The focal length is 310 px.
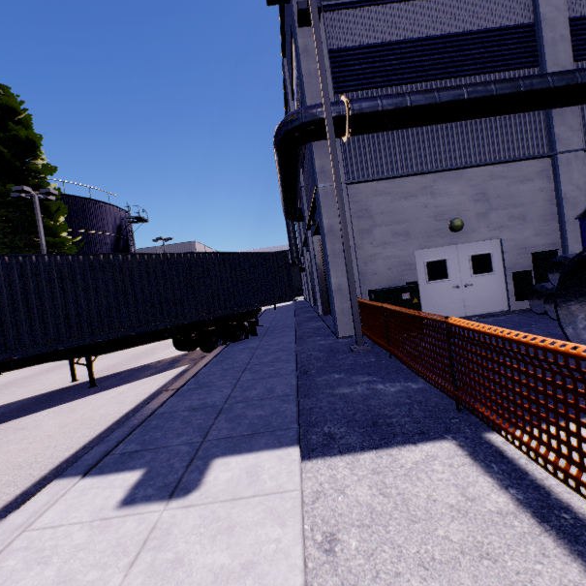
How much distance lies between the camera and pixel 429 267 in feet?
34.6

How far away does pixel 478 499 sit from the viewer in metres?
2.55

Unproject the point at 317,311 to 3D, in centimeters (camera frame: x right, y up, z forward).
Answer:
(153, -115, 1914)

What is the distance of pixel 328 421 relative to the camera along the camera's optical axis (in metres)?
4.39

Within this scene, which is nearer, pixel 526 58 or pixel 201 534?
pixel 201 534

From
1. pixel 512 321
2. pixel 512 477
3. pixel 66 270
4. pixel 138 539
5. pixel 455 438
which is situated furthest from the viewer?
pixel 512 321

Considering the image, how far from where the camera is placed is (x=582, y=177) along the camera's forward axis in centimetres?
1011

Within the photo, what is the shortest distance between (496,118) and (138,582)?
45.3 feet

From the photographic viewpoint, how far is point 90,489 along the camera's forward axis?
3335 mm

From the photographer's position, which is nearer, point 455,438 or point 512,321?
point 455,438

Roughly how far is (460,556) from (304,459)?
177 centimetres

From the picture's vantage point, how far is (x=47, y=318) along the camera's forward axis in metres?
7.89

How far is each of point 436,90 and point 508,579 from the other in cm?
1071

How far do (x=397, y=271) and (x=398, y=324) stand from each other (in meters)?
4.61

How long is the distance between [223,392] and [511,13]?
48.7ft

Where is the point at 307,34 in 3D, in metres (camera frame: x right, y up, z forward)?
(0.49, 8.38, 10.04)

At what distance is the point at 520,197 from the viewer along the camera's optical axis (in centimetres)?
1034

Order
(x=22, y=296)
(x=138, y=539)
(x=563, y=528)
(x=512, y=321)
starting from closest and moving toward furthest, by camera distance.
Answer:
(x=563, y=528) → (x=138, y=539) → (x=22, y=296) → (x=512, y=321)

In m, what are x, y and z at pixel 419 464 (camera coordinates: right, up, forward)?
(1.30, -1.75, 3.13)

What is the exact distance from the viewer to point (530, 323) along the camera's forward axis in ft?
27.8

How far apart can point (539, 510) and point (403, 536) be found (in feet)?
3.52

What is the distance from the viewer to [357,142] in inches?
406

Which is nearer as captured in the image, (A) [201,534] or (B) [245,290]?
(A) [201,534]
